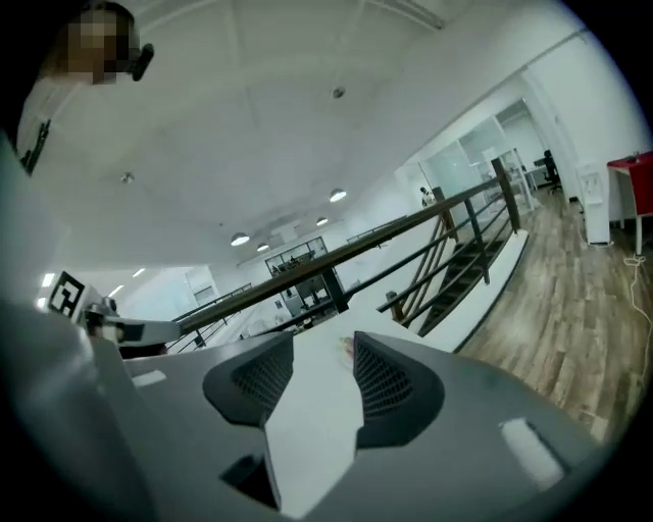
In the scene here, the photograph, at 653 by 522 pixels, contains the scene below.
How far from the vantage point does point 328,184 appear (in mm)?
5398

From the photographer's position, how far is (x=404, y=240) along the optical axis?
2.70 meters

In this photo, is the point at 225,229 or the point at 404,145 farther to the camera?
the point at 225,229

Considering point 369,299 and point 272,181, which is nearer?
point 369,299

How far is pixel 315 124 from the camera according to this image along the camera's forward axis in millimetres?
2723

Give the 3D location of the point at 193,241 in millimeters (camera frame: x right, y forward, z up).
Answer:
(-4171, 3895, 572)

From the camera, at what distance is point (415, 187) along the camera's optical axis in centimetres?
444.5

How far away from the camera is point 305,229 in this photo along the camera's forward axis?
286.14 inches

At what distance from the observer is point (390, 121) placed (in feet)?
8.70

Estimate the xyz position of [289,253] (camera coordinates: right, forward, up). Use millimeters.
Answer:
(-1876, 7477, 300)

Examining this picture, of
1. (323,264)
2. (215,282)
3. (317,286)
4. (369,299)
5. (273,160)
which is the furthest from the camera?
(317,286)

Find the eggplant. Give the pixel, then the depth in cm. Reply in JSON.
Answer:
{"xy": [346, 350], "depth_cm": 40.7}

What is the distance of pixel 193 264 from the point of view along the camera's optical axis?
13.536ft

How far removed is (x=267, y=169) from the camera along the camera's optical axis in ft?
11.56

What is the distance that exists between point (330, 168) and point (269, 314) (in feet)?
20.39

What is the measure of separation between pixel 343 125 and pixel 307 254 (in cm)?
565.3

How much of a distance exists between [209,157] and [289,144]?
1747 millimetres

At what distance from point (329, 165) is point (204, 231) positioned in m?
4.62
